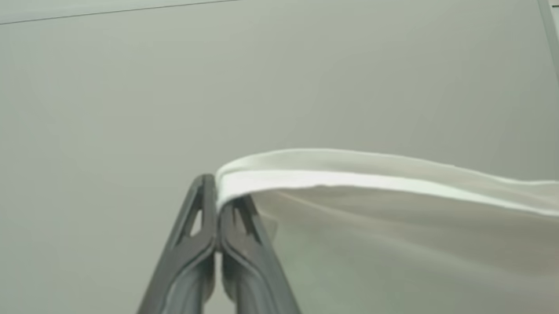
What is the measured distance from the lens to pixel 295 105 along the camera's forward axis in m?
0.603

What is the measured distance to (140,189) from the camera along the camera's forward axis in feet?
1.766

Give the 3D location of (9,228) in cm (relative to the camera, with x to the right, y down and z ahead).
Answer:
(-39.6, 10.6, 49.9)

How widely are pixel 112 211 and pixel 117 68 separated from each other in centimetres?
21.4

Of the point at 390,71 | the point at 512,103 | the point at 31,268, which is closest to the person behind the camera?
the point at 31,268

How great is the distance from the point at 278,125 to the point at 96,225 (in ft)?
1.020

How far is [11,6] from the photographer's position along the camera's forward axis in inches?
20.14

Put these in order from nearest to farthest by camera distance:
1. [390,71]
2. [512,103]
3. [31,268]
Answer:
[31,268] → [390,71] → [512,103]

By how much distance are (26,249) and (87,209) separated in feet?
0.370

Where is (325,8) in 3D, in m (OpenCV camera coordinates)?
(0.069, -0.233, 0.623)

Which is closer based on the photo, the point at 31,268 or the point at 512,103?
the point at 31,268

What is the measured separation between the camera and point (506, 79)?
28.83 inches

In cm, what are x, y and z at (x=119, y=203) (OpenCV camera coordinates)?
(-23.3, 6.9, 53.2)

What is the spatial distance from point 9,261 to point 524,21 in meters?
0.948

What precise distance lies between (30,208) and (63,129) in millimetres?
128

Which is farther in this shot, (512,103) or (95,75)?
(512,103)

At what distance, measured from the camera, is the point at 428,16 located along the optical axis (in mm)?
667

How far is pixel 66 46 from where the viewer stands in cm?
52.4

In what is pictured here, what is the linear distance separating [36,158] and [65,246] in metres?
0.139

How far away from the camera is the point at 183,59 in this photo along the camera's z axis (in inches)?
22.21

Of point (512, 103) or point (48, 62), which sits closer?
point (48, 62)

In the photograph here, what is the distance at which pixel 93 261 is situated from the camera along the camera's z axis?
1.734ft

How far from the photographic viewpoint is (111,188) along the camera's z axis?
52.8 centimetres
